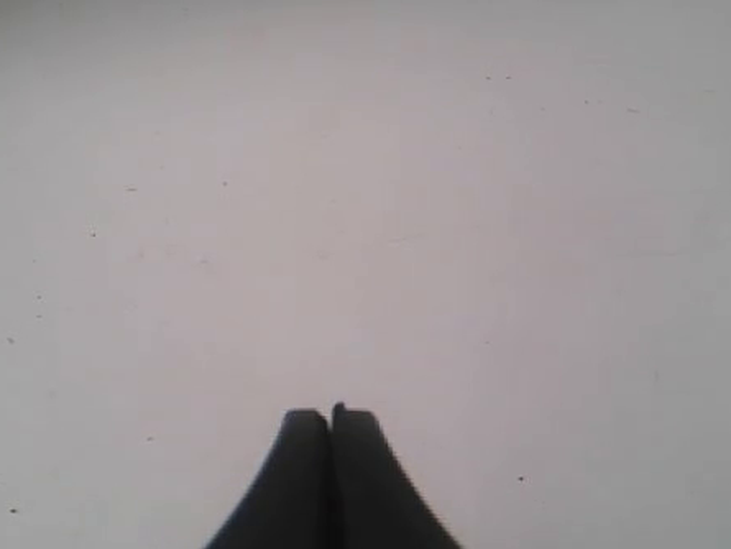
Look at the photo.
far object pixel column 147, row 395 vs pixel column 483, row 178:
Pixel column 483, row 178.
pixel column 311, row 84 range from camera:
41.7cm.
distance camera to pixel column 17, row 263:
32.3cm.
pixel column 690, row 209 z-depth:
34.2cm.
pixel column 495, row 33 camera range:
45.0cm.
depth of pixel column 222, row 258:
32.3cm.
